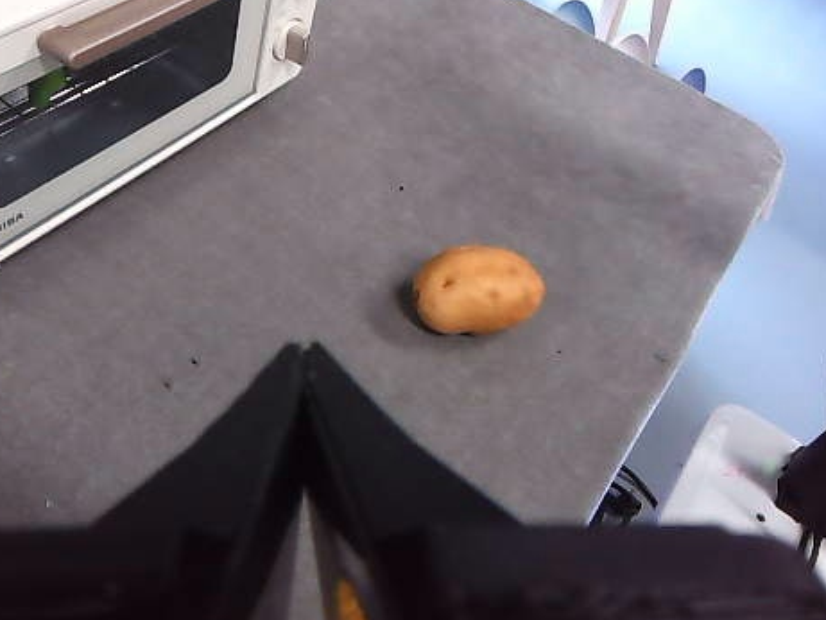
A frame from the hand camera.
Input: Please estimate the real-world length of the potato, taking its longest visible dimension.
Output: About 4 inches.
Input: 3 inches wide hole, the potato pass or not
(yes/no)
Output: Yes.
Input: How much distance separates the camera from the potato?
Output: About 22 inches.
